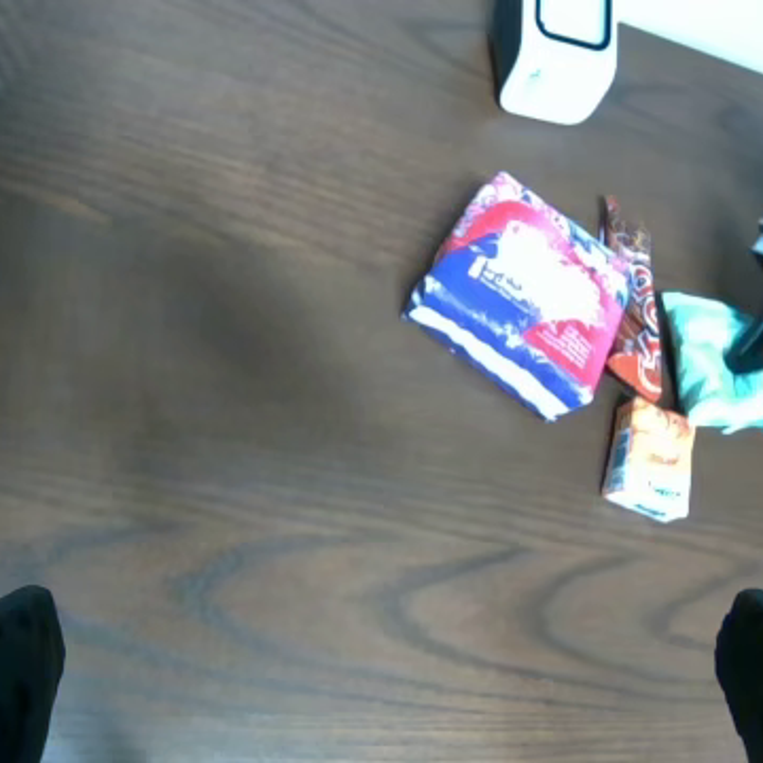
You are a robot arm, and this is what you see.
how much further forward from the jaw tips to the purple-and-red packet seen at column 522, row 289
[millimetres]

374 mm.

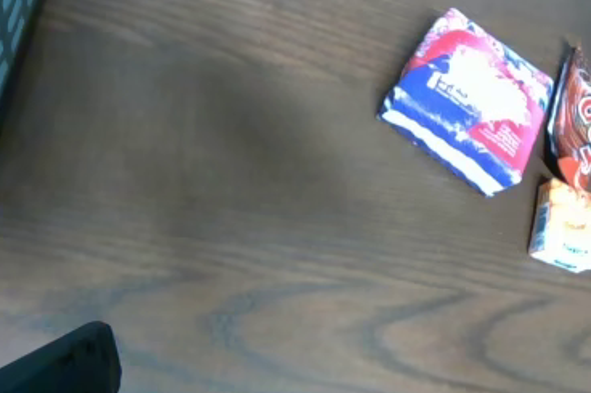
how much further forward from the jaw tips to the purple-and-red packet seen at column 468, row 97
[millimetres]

360 mm.

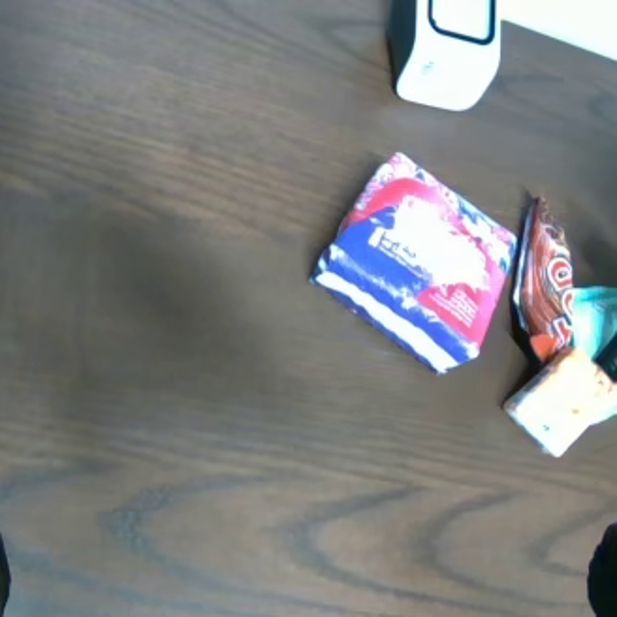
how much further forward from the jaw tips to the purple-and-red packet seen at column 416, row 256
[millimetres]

360 mm.

